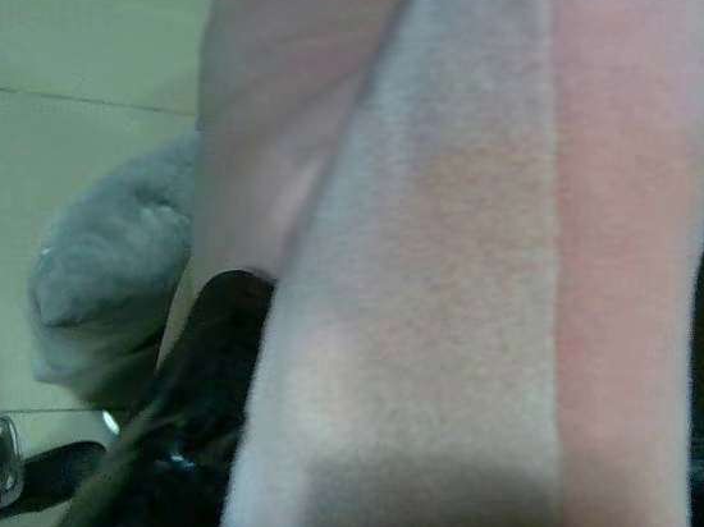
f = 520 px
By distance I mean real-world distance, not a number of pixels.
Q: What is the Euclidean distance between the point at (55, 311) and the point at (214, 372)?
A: ~42.5cm
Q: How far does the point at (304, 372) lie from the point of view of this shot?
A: ~5.7cm
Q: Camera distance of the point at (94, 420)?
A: ~69.9cm
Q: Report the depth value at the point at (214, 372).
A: ~6.2cm
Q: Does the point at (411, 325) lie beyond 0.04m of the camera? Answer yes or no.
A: Yes
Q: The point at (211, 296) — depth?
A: ~7.8cm
